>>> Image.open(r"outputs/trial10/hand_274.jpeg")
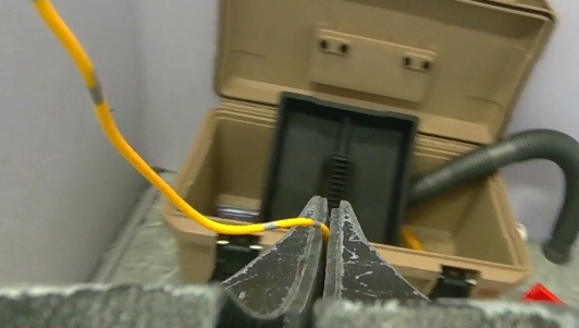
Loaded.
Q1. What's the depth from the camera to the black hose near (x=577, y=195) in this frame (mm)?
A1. 696

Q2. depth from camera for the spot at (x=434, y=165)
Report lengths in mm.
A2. 704

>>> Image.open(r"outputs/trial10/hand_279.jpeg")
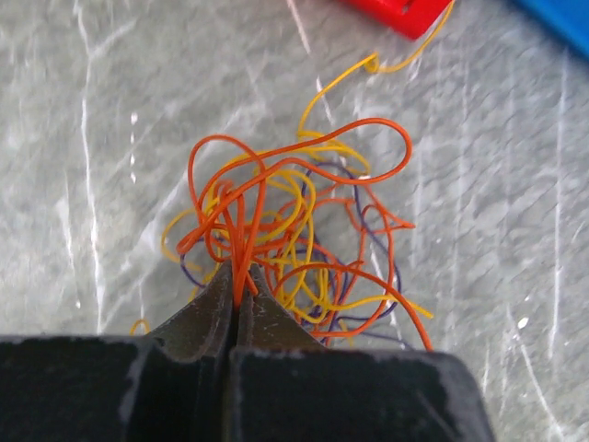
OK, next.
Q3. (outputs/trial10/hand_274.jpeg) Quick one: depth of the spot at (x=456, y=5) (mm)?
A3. 593

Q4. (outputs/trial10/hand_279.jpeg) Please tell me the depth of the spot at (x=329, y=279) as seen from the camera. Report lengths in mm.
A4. 222

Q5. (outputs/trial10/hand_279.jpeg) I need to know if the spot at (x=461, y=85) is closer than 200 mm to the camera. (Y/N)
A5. N

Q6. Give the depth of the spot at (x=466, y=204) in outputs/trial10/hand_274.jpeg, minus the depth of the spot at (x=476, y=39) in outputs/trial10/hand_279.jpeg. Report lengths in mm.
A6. 480

